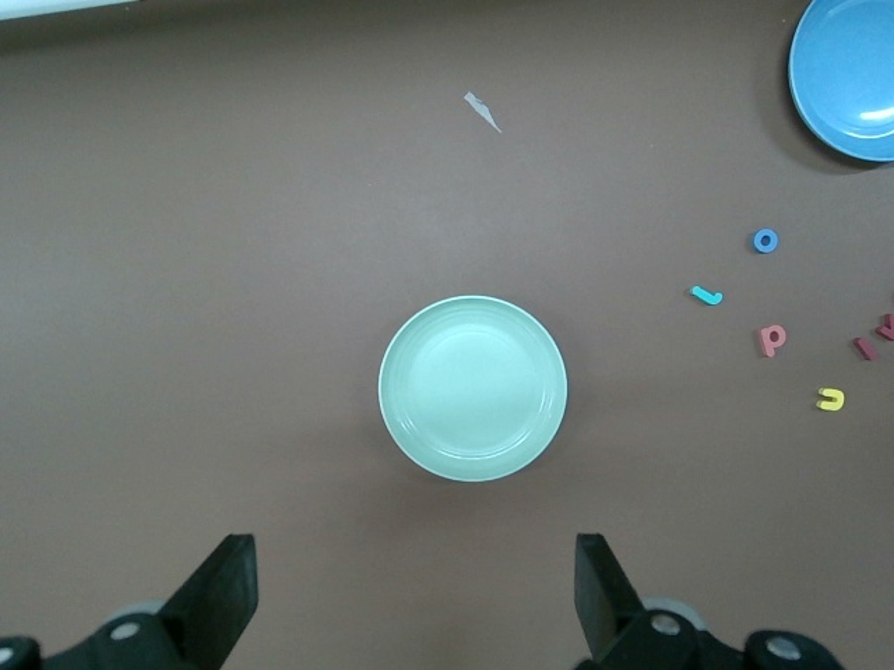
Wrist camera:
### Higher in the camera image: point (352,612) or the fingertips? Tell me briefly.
The fingertips are higher in the camera image.

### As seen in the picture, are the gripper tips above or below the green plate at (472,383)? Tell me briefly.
The gripper tips appear below the green plate at (472,383) in the picture.

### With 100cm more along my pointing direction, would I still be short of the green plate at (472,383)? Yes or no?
no

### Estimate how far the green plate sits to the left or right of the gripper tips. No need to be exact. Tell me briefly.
About 3cm right, I think.

